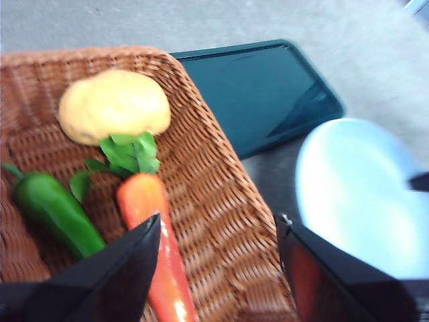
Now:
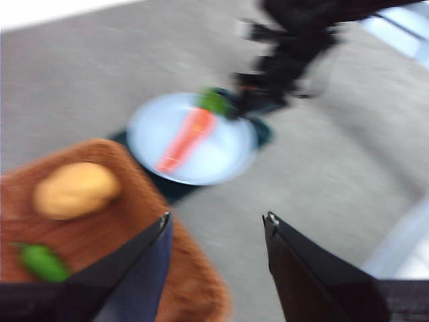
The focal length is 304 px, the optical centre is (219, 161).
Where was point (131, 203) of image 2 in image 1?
[188, 149]
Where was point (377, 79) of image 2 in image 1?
out of view
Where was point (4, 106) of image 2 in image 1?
out of view
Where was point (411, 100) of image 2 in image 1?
out of view
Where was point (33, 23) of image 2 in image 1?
out of view
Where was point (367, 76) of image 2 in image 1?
out of view
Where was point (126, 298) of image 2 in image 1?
on the gripper
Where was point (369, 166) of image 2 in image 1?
out of view
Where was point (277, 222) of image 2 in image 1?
on the gripper
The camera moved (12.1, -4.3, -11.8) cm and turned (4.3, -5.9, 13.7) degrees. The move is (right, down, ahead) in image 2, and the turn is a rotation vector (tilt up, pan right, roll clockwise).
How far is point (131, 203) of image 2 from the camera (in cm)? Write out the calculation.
Same point in image 1: (188, 149)
Lens distortion: small
With the camera's turn undone = (188, 149) rotated by (-4.3, 5.9, -13.7) degrees = (220, 176)
Shift in x = 220 − 131 = 89 px
Pixels from centre = 220 − 219 = 1 px
Depth = (focal length × move right − pixels from centre × move ahead) / shift = (304 × 12.1 − 1 × (-11.8)) / 89 = (3678.4 − (-11.8)) / 89 = 3690.2 / 89 = 41.5 cm
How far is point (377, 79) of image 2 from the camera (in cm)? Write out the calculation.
Same point in image 1: out of view, so can't triangulate
Depth by eye ≈ 74.9 cm
